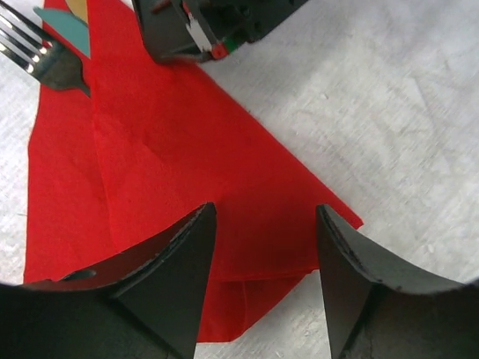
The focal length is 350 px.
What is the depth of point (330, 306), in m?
0.110
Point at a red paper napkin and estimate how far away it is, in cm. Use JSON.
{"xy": [163, 144], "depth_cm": 18.0}
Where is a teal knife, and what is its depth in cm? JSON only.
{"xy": [70, 26], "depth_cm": 18.8}
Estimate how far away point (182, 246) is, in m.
0.099
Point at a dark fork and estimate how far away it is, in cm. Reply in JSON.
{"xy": [49, 62], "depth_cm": 18.3}
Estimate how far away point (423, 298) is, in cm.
4.1
